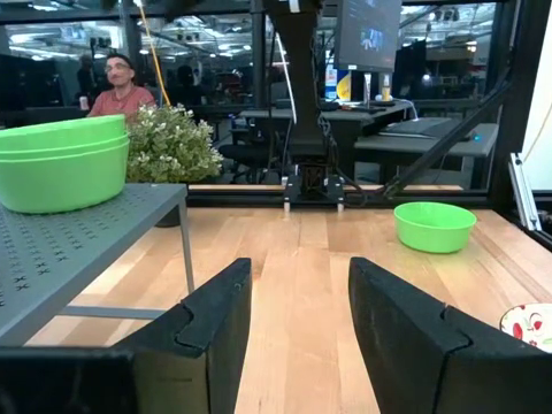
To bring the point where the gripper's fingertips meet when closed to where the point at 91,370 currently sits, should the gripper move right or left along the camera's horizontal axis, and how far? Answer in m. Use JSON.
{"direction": "left", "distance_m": 0.025}

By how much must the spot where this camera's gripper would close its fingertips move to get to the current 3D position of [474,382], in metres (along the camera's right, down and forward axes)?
(0.020, 0.004, -0.057)

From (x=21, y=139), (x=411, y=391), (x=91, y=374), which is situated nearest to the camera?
(x=91, y=374)

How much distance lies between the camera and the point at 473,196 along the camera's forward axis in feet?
2.48

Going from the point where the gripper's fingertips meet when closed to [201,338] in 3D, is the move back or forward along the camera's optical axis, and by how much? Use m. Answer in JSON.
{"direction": "back", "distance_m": 0.049}

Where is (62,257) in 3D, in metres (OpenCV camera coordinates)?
(-0.128, 0.030, 0.219)

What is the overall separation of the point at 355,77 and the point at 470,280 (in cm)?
107.4

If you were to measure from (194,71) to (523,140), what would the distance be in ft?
8.94

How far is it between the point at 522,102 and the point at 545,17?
0.13 meters

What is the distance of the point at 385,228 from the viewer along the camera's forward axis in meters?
0.66

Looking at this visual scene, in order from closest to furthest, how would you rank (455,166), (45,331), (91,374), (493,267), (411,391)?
(91,374) < (411,391) < (45,331) < (493,267) < (455,166)

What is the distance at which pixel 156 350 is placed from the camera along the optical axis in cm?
5.7

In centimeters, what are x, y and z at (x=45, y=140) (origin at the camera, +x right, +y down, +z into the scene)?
(-16.5, -4.7, 26.1)

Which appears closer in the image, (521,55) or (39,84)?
(521,55)

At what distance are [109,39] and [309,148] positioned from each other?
296.7 centimetres

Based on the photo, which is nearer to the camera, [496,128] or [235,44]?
[496,128]

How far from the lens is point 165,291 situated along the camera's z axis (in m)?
0.47

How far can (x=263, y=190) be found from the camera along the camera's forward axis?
84.8 cm

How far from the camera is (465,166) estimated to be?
2.978 ft

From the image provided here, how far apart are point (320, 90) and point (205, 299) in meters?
0.63

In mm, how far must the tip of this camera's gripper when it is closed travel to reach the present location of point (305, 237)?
521

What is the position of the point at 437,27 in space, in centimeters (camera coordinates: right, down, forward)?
(126.6, -141.2, 294.0)

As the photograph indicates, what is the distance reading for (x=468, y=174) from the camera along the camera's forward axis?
90.5 centimetres

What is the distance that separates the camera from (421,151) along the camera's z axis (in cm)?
107.5

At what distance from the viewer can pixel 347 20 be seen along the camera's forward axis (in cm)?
110.1

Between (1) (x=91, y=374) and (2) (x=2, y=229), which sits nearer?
(1) (x=91, y=374)

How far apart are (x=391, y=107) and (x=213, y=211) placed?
92.9 centimetres
